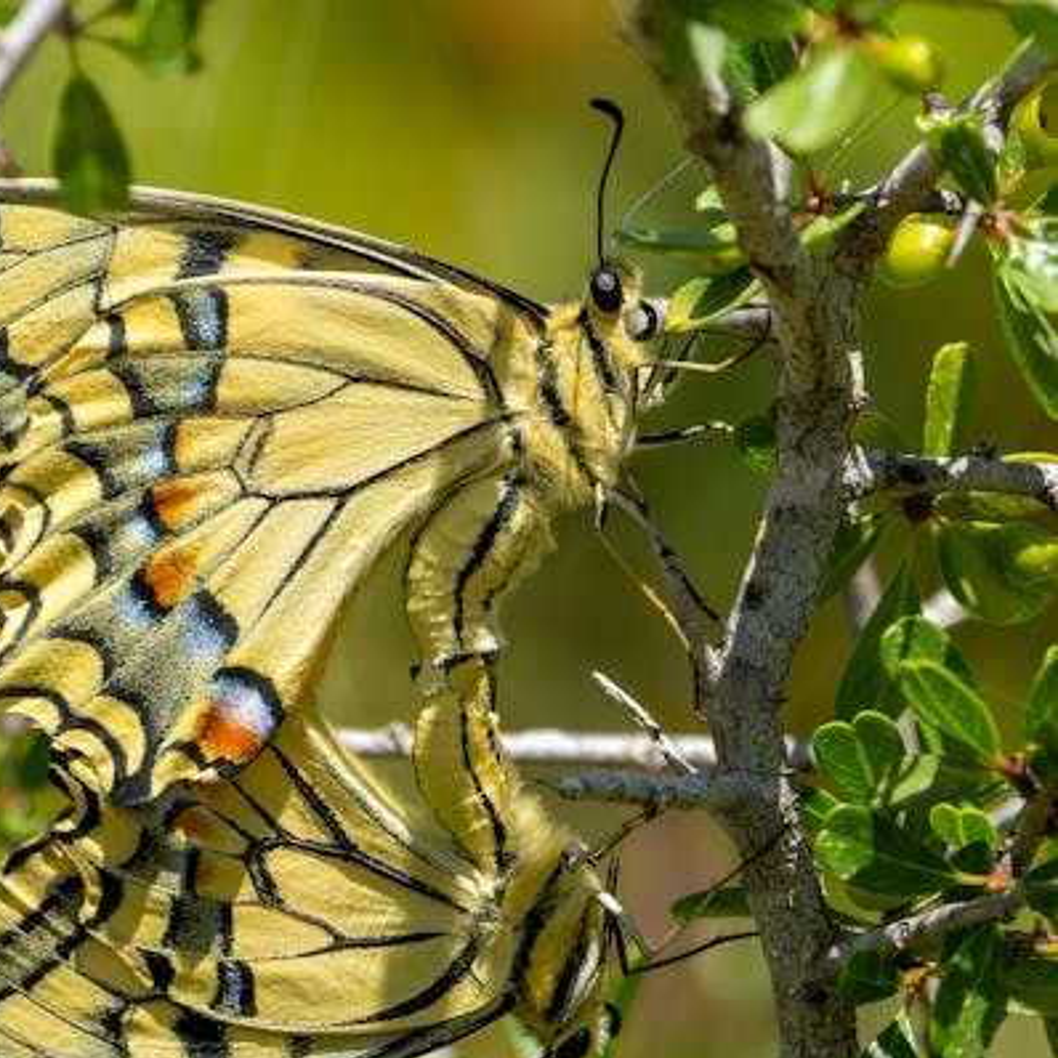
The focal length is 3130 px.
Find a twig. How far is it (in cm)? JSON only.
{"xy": [572, 748], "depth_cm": 19.4}
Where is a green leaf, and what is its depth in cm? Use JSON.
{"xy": [867, 652], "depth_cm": 16.5}
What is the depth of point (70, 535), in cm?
18.5
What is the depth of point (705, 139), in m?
0.140
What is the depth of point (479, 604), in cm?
18.9
